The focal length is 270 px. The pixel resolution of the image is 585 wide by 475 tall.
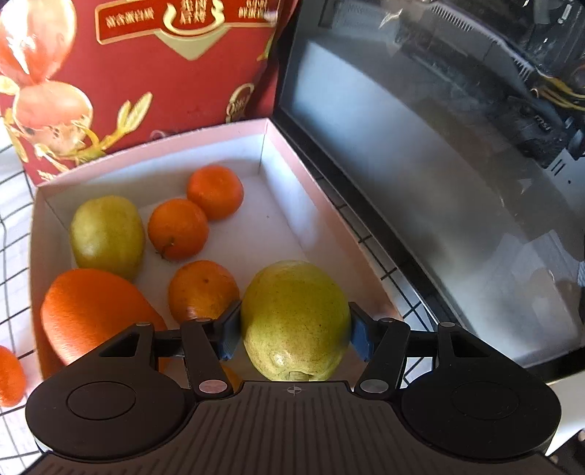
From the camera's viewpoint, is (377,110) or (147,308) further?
(377,110)

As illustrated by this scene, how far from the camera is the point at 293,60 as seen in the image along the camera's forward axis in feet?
0.72

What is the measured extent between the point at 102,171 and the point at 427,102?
0.23 metres

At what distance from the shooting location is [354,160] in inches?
8.58

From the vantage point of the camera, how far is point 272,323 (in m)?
0.11

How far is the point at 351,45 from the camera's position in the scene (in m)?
0.21

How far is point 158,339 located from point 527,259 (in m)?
0.19

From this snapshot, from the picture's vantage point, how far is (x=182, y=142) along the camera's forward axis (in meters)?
0.18

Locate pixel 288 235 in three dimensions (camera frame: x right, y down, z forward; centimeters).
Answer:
(-0.4, -0.5, 23.1)

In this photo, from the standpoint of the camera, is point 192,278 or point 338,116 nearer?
point 192,278

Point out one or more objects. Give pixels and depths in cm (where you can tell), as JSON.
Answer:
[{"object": "grid-patterned tablecloth", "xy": [15, 256]}, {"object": "white box", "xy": [331, 234], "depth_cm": 18.0}, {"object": "yellow-green pear", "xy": [294, 320], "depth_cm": 11.1}, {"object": "large orange", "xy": [91, 314], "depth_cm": 10.2}, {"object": "red gift bag", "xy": [146, 73], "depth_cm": 13.2}, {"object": "dark-framed appliance door", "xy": [421, 164], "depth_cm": 16.6}]

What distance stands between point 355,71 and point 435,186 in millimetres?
104

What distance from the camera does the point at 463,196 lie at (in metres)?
0.15

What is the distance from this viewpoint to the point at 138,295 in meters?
0.13

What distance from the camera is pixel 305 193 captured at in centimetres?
19.4

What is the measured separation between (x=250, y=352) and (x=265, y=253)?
0.11m

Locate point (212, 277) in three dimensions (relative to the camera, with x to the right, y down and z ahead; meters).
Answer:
(-0.049, 0.022, 0.160)

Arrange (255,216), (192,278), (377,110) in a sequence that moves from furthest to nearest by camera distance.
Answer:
(255,216) > (377,110) > (192,278)
